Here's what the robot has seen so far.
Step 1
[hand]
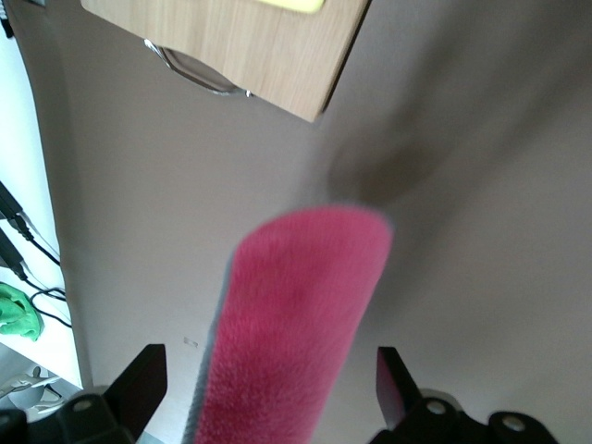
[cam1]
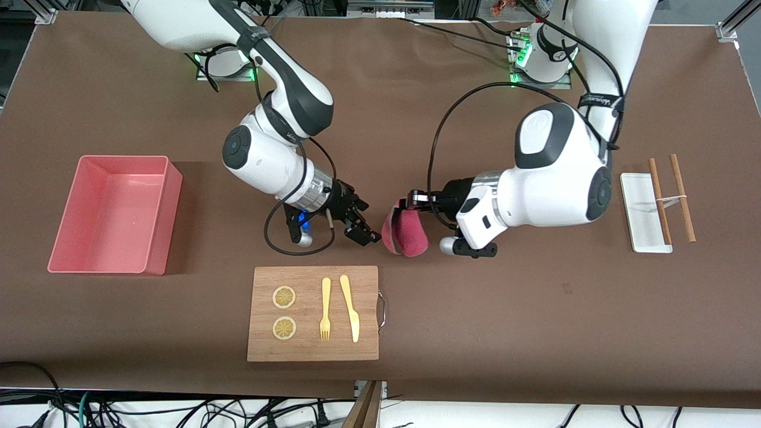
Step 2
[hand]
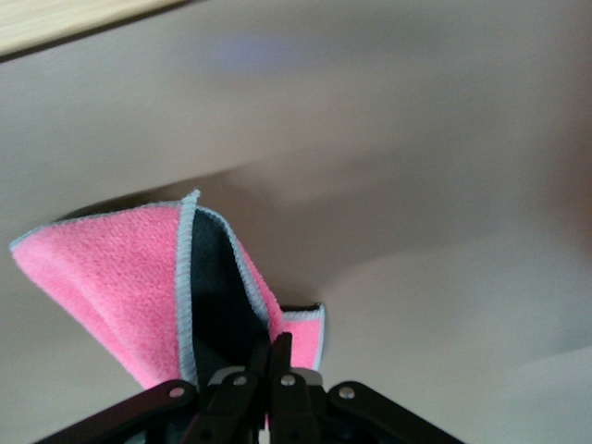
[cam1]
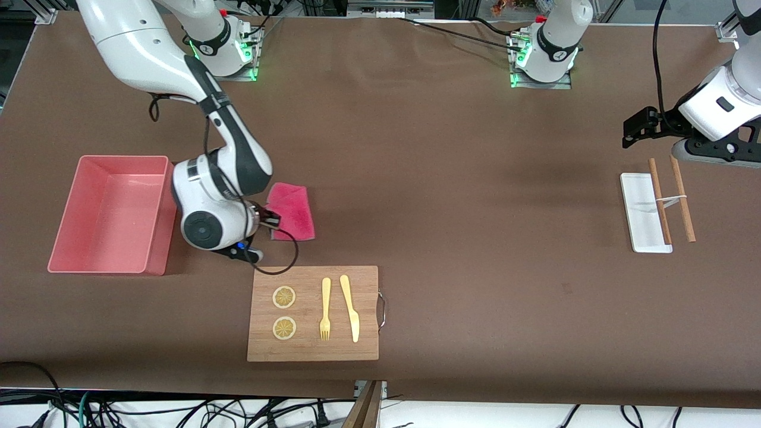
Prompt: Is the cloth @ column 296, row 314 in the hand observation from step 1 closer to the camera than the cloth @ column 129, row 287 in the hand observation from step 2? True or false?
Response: false

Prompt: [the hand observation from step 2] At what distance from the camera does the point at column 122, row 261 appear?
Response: around 6.5 in

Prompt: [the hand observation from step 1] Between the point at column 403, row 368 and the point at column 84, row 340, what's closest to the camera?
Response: the point at column 403, row 368

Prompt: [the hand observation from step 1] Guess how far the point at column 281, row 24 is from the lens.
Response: around 10.6 in

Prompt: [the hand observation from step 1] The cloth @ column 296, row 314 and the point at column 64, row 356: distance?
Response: around 36.6 in

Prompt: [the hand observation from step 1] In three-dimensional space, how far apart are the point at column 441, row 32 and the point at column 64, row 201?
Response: around 20.6 in

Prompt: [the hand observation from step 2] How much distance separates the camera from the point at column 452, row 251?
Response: around 9.2 in

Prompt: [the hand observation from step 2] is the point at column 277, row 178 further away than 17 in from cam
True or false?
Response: false

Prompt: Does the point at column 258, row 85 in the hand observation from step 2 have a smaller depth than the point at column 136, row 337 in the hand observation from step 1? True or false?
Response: true

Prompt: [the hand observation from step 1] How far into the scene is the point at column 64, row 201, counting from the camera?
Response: around 20.2 in

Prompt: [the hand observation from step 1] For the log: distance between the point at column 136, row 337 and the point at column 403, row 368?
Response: around 26.6 in

